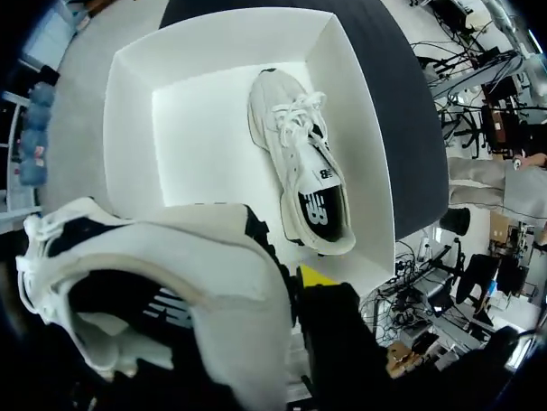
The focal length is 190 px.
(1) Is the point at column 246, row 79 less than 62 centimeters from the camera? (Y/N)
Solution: Y
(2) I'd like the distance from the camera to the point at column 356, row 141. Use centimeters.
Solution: Close to 22.7 centimeters.
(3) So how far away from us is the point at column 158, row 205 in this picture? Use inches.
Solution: Roughly 10.4 inches from the viewpoint.
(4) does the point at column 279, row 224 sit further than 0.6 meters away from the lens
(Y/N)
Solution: N
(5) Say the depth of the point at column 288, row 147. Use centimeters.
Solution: 21.6 centimeters.
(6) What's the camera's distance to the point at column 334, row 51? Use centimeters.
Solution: 19.1 centimeters.
